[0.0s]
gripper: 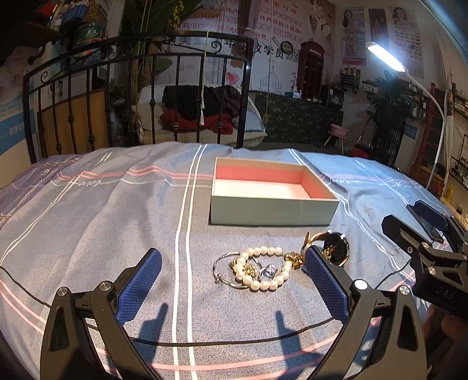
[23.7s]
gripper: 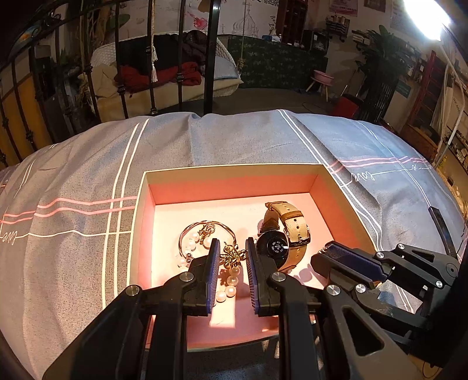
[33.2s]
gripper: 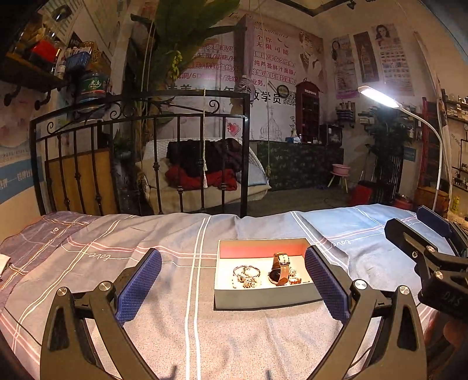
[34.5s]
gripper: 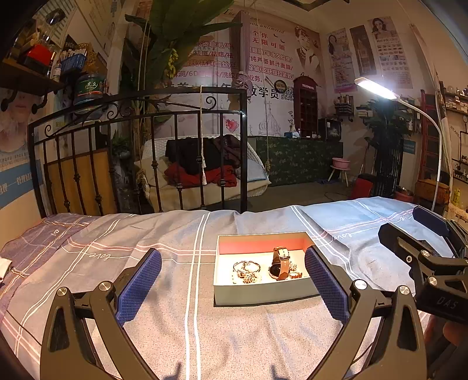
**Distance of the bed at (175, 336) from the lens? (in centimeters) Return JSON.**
{"answer_cm": 17.6}

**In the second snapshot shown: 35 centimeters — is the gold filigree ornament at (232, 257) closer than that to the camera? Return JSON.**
{"answer": true}

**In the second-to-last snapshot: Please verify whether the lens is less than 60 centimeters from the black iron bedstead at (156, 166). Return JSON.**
{"answer": false}

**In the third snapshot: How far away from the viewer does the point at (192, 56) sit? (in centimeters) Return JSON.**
{"answer_cm": 183.7}

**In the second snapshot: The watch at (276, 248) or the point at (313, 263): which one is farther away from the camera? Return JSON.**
{"answer": "watch at (276, 248)"}

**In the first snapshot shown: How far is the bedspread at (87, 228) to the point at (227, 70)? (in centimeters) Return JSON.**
{"answer_cm": 270.6}

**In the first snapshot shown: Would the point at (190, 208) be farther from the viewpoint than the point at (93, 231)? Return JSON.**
{"answer": true}

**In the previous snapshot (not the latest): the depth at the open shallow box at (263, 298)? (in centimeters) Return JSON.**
{"answer_cm": 24.1}

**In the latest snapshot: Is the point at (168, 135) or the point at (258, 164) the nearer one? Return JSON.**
{"answer": "point at (258, 164)"}

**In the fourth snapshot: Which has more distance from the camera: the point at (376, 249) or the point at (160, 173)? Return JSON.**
{"answer": "point at (160, 173)"}

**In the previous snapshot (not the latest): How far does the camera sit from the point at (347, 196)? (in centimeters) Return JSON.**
{"answer_cm": 243.8}

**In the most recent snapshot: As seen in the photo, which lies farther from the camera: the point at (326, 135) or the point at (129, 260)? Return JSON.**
{"answer": "point at (326, 135)"}

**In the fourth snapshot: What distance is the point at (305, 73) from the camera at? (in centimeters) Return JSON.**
{"answer_cm": 269.1}

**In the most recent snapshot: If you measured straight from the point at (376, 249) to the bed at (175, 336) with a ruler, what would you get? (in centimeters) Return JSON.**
{"answer_cm": 45.6}

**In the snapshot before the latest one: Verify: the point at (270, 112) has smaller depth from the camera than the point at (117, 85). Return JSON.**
{"answer": false}

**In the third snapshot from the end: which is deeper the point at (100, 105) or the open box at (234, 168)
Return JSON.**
{"answer": "point at (100, 105)"}

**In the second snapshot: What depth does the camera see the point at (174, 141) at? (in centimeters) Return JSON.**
{"answer_cm": 25.8}

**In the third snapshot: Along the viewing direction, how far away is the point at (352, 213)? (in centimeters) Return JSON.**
{"answer_cm": 59.1}

